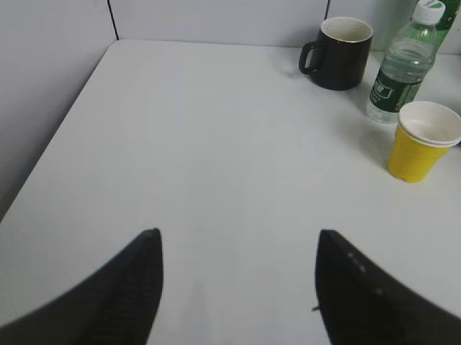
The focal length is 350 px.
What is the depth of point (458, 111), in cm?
55.1
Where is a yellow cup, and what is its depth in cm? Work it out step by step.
Location: (422, 141)
Endpoints: (416, 182), (435, 103)
Apparent size = √((435 - 416)² + (182 - 103)²) = 81 px
Real size ≈ 9.9 cm
Distance from the camera = focal length · real size / apparent size = 350 · 9.9 / 81 = 42.8 cm
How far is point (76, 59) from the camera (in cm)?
59.6
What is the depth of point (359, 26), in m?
0.569
